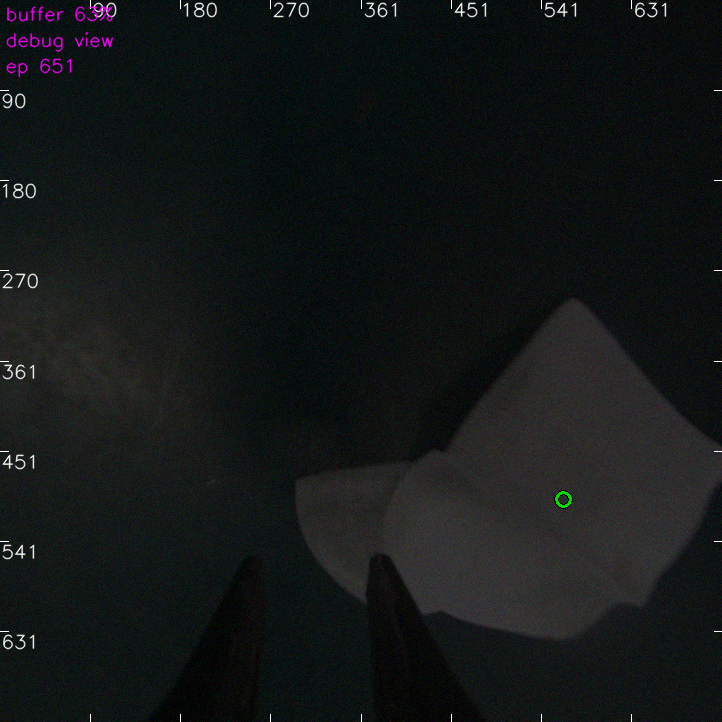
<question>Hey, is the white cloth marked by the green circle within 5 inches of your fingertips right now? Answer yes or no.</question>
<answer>Yes</answer>
